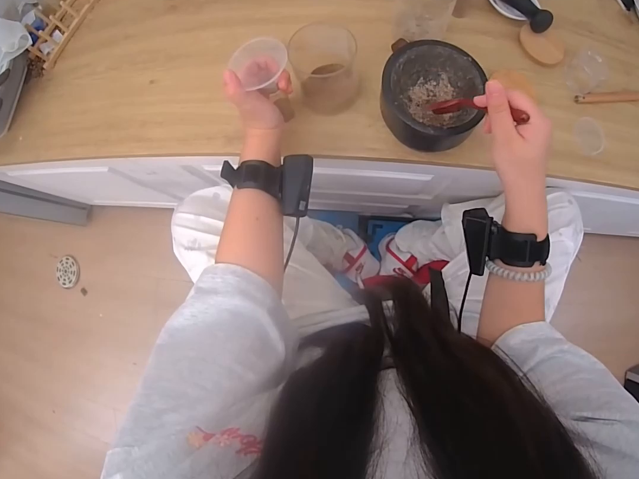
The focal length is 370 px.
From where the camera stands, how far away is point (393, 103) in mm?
405

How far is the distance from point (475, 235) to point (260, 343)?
0.796 feet

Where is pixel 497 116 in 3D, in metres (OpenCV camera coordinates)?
(0.163, -0.112, 0.292)

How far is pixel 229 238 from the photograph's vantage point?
392mm

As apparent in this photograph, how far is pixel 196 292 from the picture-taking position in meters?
0.357

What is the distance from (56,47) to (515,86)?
923 mm

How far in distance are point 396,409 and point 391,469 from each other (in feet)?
0.213

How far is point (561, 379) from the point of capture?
0.822ft

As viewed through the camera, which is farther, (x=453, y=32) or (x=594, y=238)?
(x=594, y=238)

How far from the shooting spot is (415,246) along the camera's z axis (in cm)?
79.7

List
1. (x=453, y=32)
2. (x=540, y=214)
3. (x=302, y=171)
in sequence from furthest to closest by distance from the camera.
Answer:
1. (x=453, y=32)
2. (x=302, y=171)
3. (x=540, y=214)

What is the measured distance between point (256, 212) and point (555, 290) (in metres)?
0.465

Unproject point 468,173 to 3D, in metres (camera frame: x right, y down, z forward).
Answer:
(0.265, -0.117, 0.603)

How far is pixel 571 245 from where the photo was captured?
0.504 metres

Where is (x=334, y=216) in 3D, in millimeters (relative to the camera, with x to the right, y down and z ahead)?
(44, -65, 1052)

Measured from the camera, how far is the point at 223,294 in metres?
0.351

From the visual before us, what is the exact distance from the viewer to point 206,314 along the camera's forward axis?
34.8cm

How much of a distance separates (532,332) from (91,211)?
5.310 ft

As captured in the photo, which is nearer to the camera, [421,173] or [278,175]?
[278,175]

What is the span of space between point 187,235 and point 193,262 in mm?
45

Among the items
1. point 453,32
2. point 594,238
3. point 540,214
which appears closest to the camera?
point 540,214

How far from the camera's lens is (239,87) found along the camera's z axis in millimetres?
368

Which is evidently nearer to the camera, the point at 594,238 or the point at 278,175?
the point at 278,175
